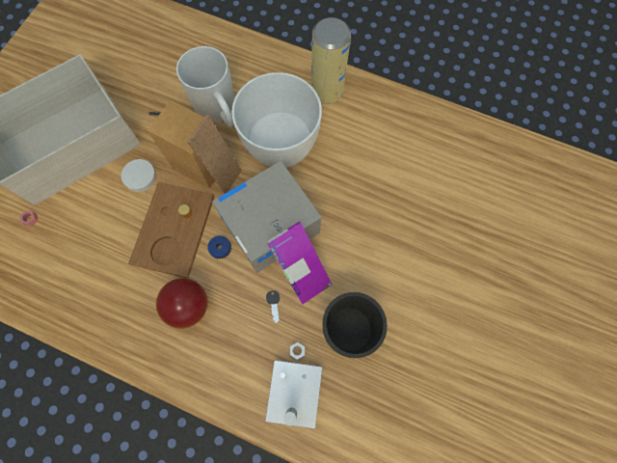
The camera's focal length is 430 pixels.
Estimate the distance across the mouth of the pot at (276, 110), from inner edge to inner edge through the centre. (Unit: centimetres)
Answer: roughly 12cm
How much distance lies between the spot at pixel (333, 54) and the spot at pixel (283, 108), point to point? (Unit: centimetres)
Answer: roughly 13cm
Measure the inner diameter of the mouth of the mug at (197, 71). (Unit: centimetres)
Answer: roughly 7cm
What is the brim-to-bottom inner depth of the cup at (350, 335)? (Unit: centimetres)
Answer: roughly 7cm
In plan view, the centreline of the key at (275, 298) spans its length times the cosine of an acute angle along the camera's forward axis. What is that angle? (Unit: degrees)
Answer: roughly 10°
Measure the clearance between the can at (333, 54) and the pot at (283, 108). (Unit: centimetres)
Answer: roughly 3cm
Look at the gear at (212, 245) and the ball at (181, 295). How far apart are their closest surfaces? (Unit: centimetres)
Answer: roughly 5cm
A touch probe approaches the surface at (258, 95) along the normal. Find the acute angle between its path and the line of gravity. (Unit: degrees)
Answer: roughly 83°
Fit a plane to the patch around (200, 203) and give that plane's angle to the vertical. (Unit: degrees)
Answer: roughly 90°
